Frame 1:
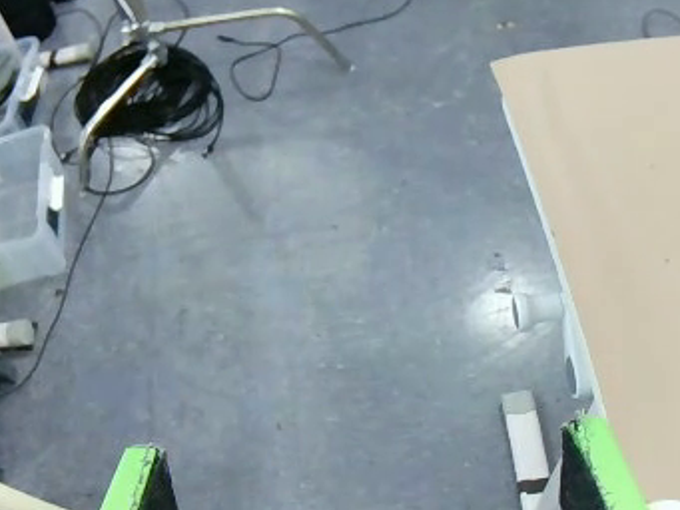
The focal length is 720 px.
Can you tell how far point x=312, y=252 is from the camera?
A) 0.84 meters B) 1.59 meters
B
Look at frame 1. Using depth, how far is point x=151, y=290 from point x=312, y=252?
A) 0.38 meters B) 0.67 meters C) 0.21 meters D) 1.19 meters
A
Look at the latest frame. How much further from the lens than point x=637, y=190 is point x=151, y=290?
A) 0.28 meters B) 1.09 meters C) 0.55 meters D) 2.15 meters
B
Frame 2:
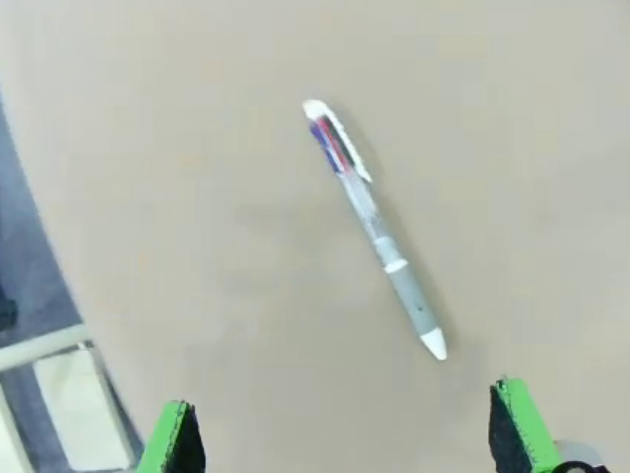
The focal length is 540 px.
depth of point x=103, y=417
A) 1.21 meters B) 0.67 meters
A
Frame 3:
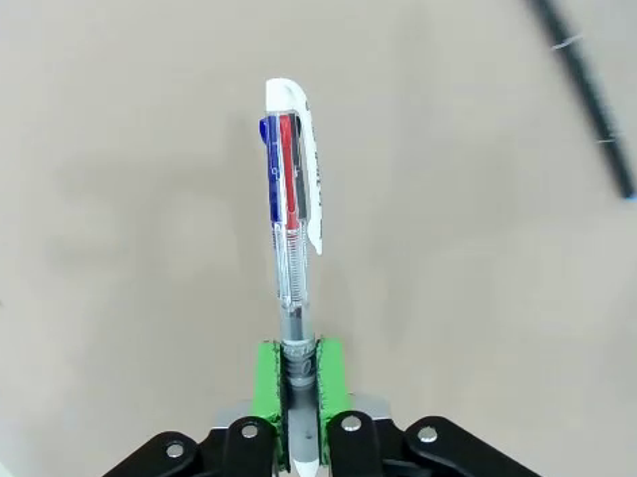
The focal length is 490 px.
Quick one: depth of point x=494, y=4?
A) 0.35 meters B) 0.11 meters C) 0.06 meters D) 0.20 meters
D
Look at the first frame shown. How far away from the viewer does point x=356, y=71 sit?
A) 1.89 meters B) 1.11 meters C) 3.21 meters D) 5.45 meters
A
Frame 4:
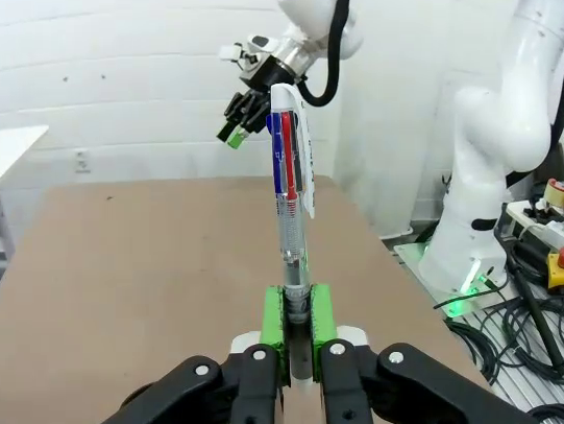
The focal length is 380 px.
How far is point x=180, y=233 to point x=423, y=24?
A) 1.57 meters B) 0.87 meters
A
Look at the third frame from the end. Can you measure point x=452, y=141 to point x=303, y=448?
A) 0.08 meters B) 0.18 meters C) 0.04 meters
B
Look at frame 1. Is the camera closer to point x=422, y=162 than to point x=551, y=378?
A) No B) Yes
A
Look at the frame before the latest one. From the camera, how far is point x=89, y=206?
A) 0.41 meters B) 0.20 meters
B
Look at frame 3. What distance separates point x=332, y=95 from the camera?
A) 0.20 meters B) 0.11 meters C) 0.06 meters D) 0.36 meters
A
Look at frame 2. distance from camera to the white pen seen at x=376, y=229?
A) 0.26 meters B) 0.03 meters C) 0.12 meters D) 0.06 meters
A
